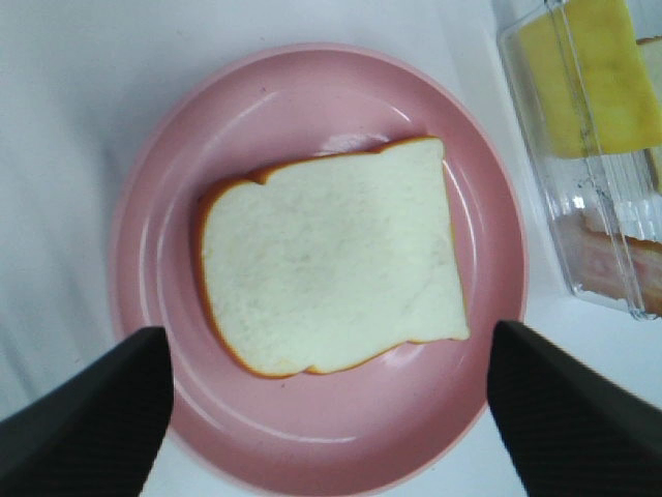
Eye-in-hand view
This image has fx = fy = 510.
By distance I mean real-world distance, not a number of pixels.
Calculate the distance from the point at (388, 48) to the point at (213, 140).
Around 0.11 m.
Calculate the distance from the point at (402, 464) to the point at (549, 415).
Around 0.18 m.
Calculate the distance from the point at (470, 461) to the point at (370, 323).
Around 0.12 m.
Pick the nearer of the point at (470, 461) and the point at (370, 323).
The point at (370, 323), I think.
If I'm looking through this camera, how far away is the point at (388, 48)?
Approximately 0.28 m.
closer to camera: the point at (329, 143) or the point at (549, 415)?
That's the point at (549, 415).
Along the viewing direction, how far away is the point at (402, 464)?
The depth is 0.26 m.
Can you tell if the point at (213, 140) is more than 0.1 m away from the camera?
Yes.
